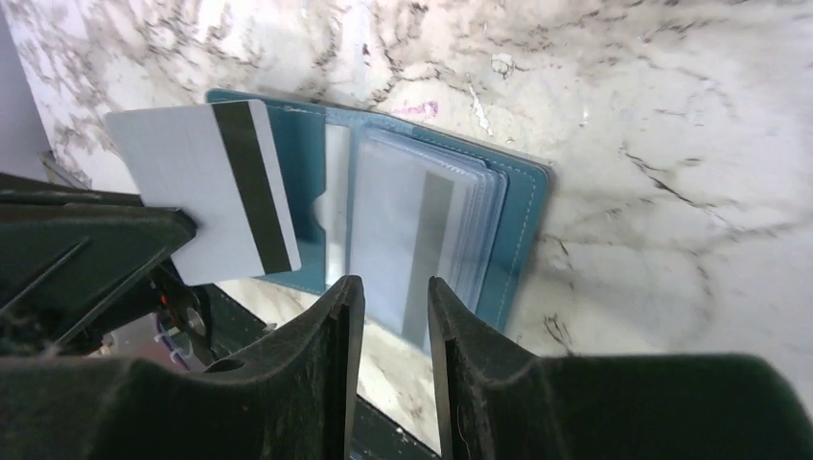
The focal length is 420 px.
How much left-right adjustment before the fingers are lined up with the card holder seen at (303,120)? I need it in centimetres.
Left 4 centimetres.

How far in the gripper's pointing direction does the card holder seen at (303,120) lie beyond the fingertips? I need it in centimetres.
7 centimetres.

